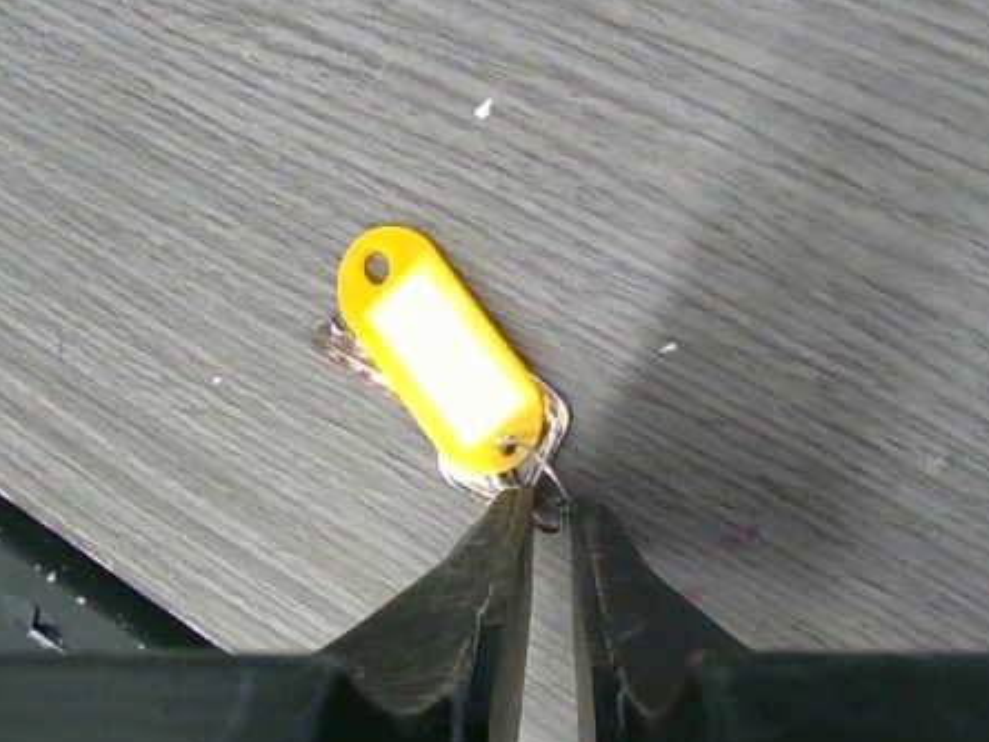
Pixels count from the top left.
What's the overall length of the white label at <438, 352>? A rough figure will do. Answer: ~0.03 meters.
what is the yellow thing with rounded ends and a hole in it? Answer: a plastic key tag
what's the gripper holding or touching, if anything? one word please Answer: keyring
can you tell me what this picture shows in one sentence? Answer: a dark two-fingered gripper is at the ring of a yellow key tag with metal keys under it, on a grey wood-grain surface with a few small white specks.
